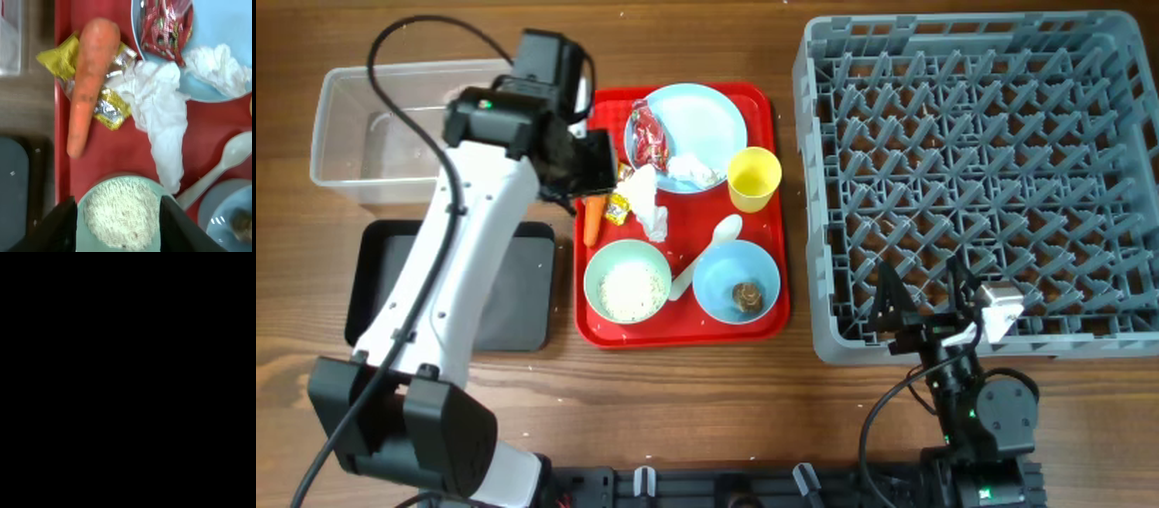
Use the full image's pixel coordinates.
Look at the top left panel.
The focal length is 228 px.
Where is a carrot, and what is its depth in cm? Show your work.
Location: (88, 84)
Edges: (67, 138), (107, 19)
Apparent size = √((107 − 67)² + (138 − 19)²) = 126 px
True size ≈ 12.9 cm
Depth = focal length × true size / apparent size = 228 × 12.9 / 126 = 23.3 cm
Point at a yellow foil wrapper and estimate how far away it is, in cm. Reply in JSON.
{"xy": [58, 59], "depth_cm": 22.6}
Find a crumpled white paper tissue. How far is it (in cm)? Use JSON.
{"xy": [165, 133], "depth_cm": 20.4}
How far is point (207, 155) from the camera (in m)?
0.28
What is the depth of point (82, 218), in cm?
27.1
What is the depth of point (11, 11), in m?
0.23
